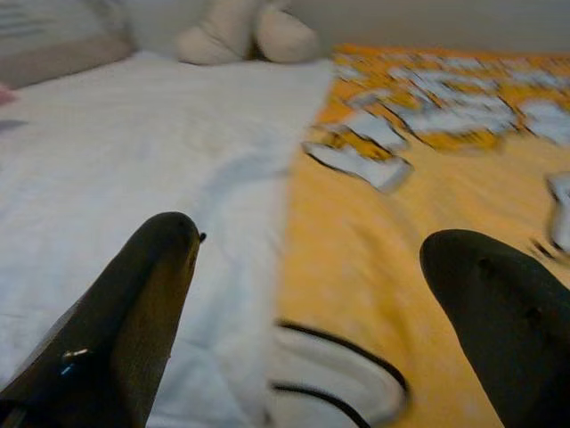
From the camera's point of view, which is nearer: pixel (204, 223) or pixel (350, 251)?
Pixel (350, 251)
What distance is pixel (78, 223) from the camera at in centimetres?
Approx. 37.8 cm
Tell me the distance between pixel (247, 135) and pixel (350, 251). Report lengths in centimetres.
Approx. 34.1 cm
how far between pixel (204, 223) and pixel (551, 118)
Report lengths in centimetres.
Approx. 64.6 cm
